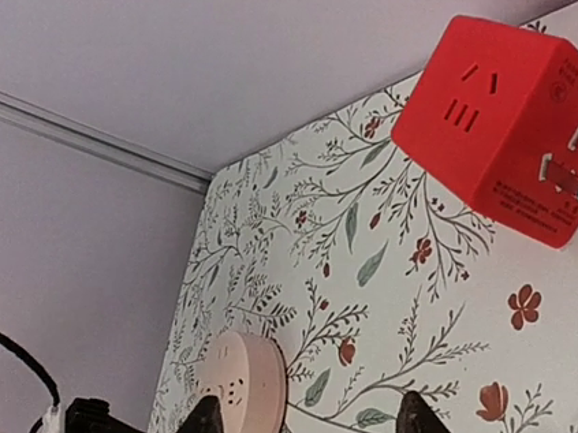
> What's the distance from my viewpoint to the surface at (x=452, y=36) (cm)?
~15.6 centimetres.
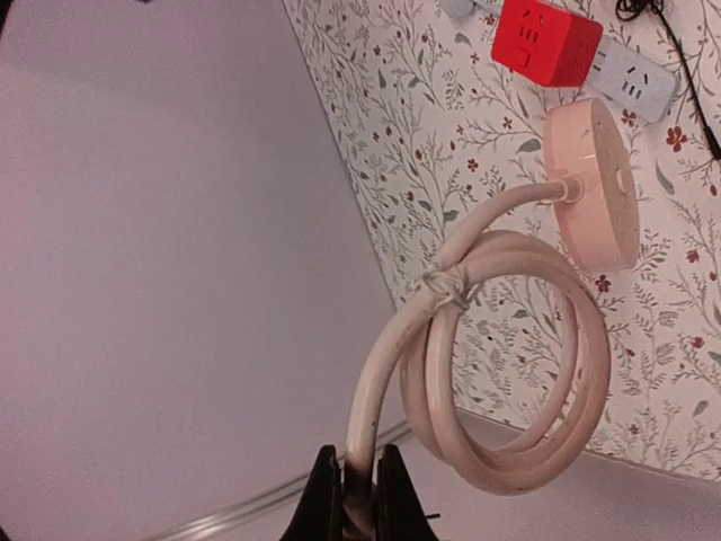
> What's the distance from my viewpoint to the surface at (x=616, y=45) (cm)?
~21.2 centimetres.
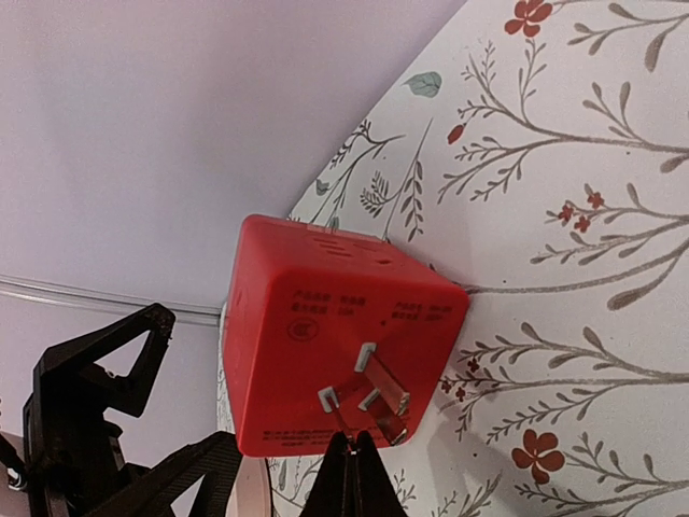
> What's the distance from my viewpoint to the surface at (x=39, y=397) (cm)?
~12.4 centimetres.
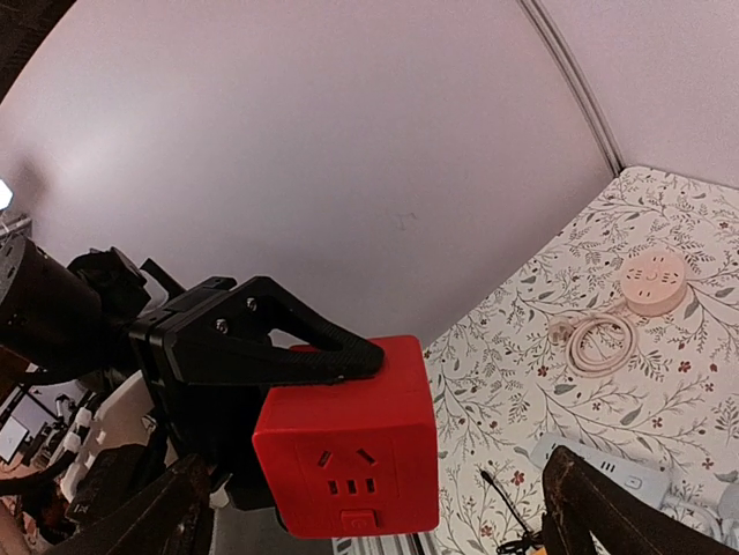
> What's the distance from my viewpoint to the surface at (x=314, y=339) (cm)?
~16.1 centimetres.
